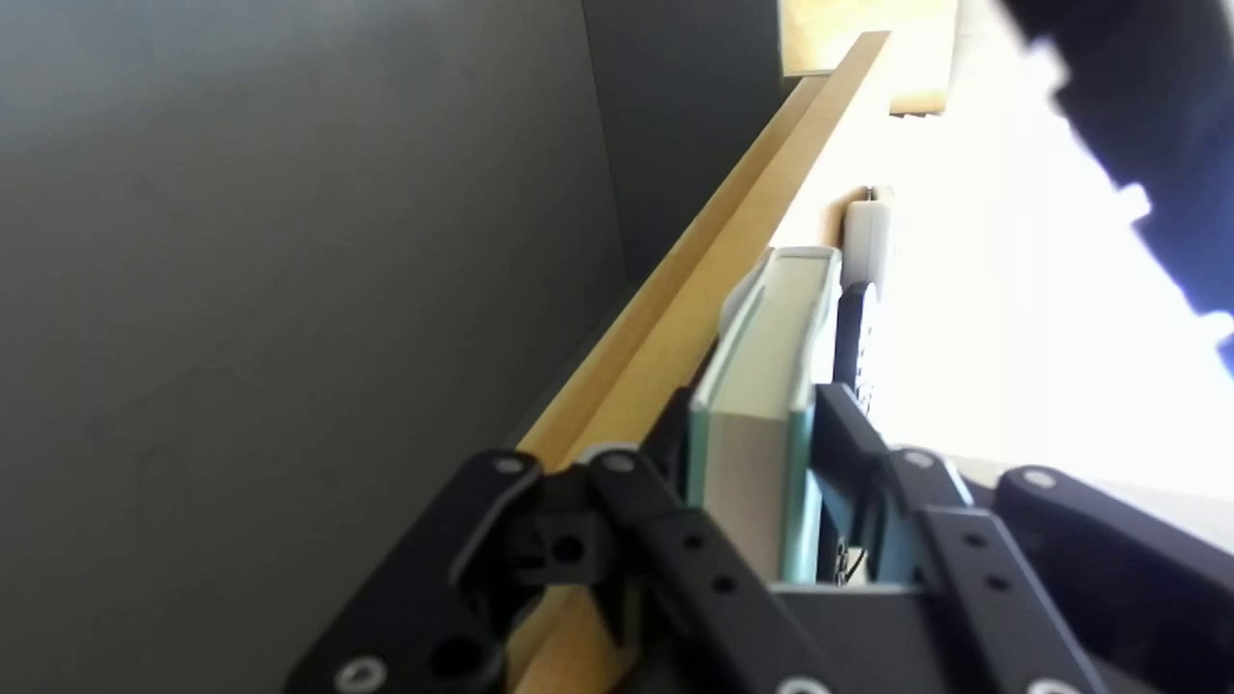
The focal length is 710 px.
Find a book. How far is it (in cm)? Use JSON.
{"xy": [752, 483], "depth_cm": 14.9}
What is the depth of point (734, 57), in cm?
52.4
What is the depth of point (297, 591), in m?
0.38
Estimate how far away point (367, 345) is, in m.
0.41
